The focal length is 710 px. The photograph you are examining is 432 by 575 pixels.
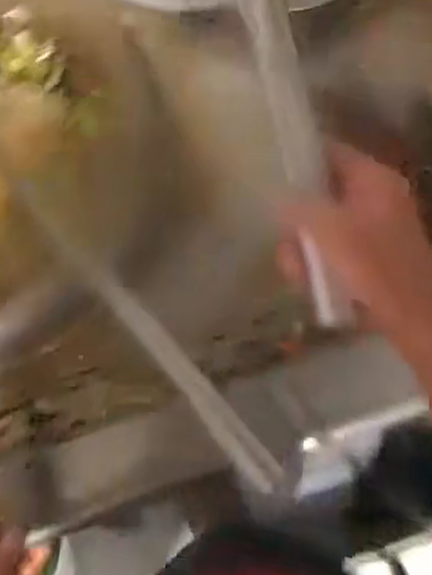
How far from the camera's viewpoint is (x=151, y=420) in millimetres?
734

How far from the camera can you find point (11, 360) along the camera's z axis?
2.269ft

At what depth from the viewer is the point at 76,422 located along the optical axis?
0.72 metres

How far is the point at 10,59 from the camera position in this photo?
69.5 centimetres

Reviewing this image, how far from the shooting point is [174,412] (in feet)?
2.42

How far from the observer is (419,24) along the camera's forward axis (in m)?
0.72

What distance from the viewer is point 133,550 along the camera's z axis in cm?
137.1

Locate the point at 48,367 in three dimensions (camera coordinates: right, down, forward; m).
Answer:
(-0.161, 0.073, 0.709)

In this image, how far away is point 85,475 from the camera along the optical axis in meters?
0.73

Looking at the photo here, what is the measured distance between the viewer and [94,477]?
727 mm
